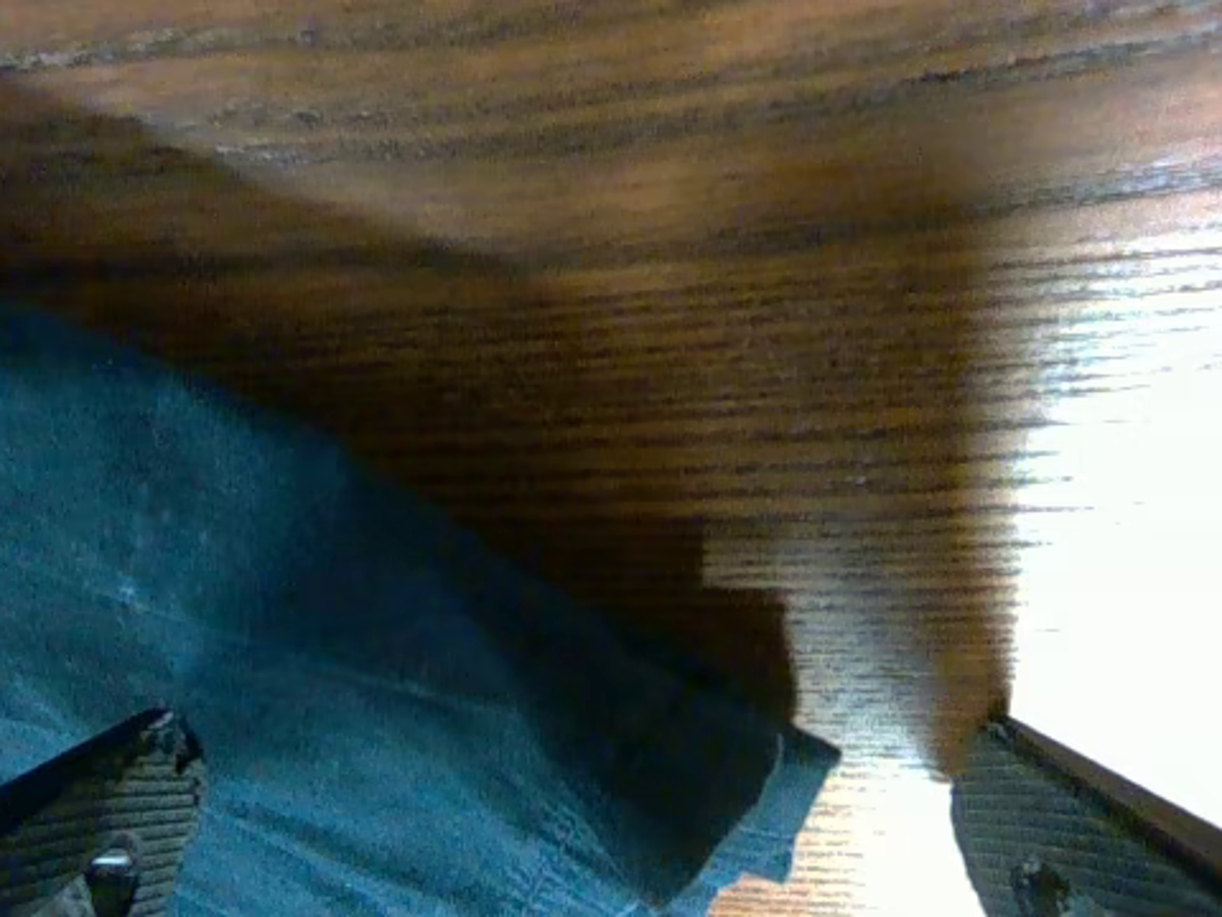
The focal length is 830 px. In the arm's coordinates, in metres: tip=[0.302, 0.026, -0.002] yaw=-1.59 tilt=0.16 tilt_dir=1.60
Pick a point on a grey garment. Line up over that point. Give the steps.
Grey garment: at (80, 548)
Going straight down, the gripper lands at: (578, 727)
Error right in the picture ≈ -0.062 m
Error up in the picture ≈ 0.018 m
Picture right, in the arm's axes = (cos(yaw), sin(yaw)) = (cos(-1.59), sin(-1.59)) = (-0.019, -1.000)
Picture up, in the arm's axes = (-sin(yaw), cos(yaw)) = (1.000, -0.019)
Move = error right * picture right + error up * picture up = -0.062 * (-0.019, -1.000) + 0.018 * (1.000, -0.019) = (0.019, 0.062) m
Target = tip + move = (0.302, 0.026) + (0.019, 0.062) = (0.321, 0.088) m
Length of the move = sqrt(0.019^2 + 0.062^2) = 0.065 m
Lined up before moving (within 0.02 m)? 0.065 >= 0.02, so no
